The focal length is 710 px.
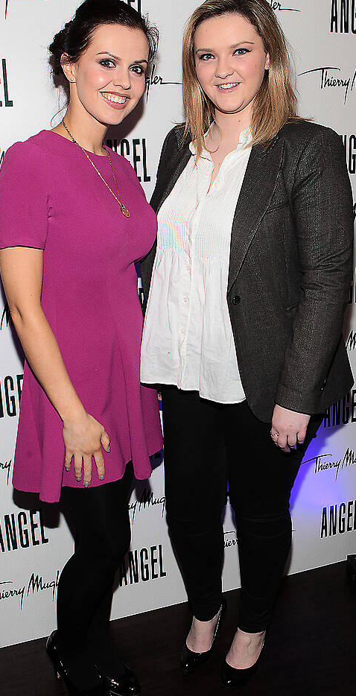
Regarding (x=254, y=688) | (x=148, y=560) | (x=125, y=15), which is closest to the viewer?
(x=125, y=15)

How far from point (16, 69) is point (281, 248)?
88cm

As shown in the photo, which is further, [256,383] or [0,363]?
[0,363]

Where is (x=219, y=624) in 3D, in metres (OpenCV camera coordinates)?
(0.13, 0.87, 2.23)

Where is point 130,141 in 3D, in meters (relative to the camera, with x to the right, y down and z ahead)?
(-0.14, -0.60, 2.08)

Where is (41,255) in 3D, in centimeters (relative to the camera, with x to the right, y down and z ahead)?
(-29, -19, 149)

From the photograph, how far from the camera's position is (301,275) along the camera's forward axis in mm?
1695

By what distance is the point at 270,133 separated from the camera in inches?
65.2

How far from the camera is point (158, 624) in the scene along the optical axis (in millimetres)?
2318

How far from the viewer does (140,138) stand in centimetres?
209

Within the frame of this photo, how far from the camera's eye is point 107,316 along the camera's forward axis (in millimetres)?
1653

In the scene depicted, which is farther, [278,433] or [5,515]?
[5,515]

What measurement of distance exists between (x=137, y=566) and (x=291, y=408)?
1.00 meters

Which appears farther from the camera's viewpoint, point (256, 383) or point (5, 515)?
point (5, 515)

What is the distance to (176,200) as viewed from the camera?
1.80 metres

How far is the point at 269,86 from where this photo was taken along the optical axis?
1.67 m

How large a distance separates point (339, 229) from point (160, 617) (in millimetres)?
1459

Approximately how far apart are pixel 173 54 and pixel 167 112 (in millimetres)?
161

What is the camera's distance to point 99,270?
63.3 inches

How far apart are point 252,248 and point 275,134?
28 cm

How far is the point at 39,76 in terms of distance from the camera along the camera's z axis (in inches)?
75.7

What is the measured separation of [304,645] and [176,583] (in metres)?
0.48

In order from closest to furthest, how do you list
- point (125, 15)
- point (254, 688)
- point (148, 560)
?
point (125, 15) < point (254, 688) < point (148, 560)
